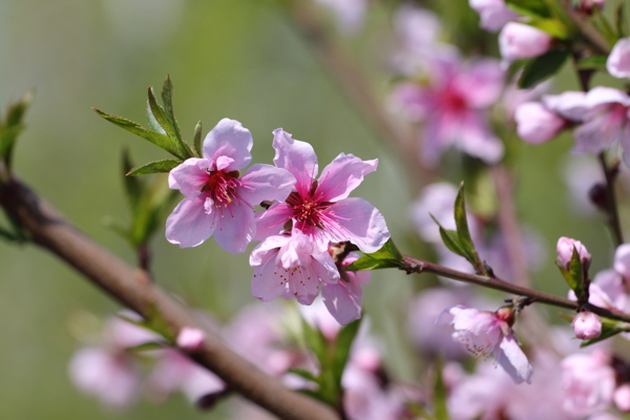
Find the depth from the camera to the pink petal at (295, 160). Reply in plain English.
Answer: Roughly 9.2 inches from the viewpoint.
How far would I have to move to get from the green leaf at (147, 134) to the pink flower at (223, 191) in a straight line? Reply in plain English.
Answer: I'd say 1.0 inches.
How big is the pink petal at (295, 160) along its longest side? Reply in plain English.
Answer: It's about 0.7 inches long.
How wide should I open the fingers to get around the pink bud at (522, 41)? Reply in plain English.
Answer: It's about 0.4 inches across.
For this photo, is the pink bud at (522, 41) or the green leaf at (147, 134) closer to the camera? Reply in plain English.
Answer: The nearer one is the green leaf.
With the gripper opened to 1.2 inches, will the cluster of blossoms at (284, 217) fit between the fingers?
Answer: No
